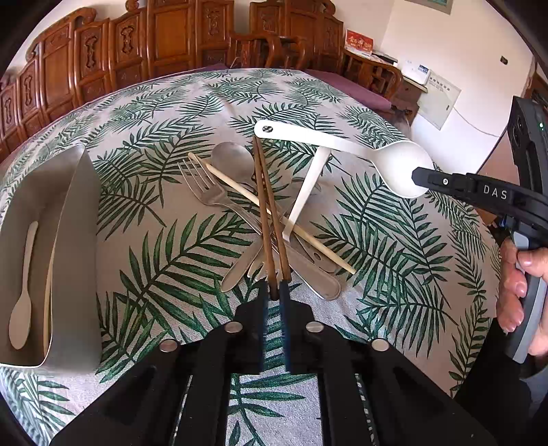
<question>Am I right that the spot at column 367, row 207 is closer to the camera than the spot at column 407, row 188, or not?
Options: Yes | No</question>
<answer>No</answer>
<question>Check which of the spot at column 244, row 113 and the spot at column 411, row 107 is farther from the camera.
Options: the spot at column 411, row 107 | the spot at column 244, row 113</question>
<answer>the spot at column 411, row 107</answer>
<question>How far does the camera sit from the spot at column 414, row 257?
Options: 17.8 cm | 35.3 cm</question>
<answer>17.8 cm</answer>
<question>I need the actual distance from the spot at column 367, row 207 to the spot at column 237, row 216, not the on-screen one.
Options: 21.5 cm | 13.4 cm</question>
<answer>13.4 cm</answer>
<question>From the camera, how far is the spot at column 237, row 216?
Options: 30.1 cm | 17.5 cm</question>
<answer>17.5 cm</answer>
